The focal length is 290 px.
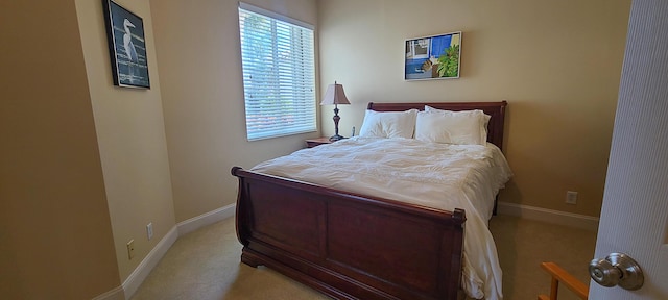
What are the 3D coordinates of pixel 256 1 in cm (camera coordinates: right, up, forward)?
(-81, 154, 299)

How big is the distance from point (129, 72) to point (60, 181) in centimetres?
79

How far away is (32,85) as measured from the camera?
55.1 inches

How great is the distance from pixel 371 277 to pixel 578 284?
911 mm

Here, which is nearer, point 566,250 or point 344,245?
point 344,245

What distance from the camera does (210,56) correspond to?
2.66 metres

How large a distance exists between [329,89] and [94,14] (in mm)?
2288

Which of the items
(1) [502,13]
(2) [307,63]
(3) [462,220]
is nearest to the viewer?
(3) [462,220]

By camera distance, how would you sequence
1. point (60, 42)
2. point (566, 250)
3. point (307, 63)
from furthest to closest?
point (307, 63) > point (566, 250) > point (60, 42)

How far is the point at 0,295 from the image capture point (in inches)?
56.2

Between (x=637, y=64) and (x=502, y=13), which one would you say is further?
(x=502, y=13)

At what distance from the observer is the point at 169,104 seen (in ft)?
7.99

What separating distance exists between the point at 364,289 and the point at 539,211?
7.12ft

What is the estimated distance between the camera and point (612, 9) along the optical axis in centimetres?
226

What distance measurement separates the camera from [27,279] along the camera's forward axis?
1482 millimetres

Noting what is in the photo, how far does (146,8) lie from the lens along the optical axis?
218 centimetres

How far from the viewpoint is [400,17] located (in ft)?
10.6

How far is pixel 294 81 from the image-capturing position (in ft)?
11.9

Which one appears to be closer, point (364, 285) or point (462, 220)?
point (462, 220)

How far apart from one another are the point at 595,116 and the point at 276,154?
308 centimetres

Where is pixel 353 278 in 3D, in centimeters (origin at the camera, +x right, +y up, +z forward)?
(11, -74, 165)

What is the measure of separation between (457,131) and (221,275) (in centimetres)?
230

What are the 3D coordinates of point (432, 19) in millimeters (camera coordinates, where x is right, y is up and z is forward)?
(1040, 1381, 3039)
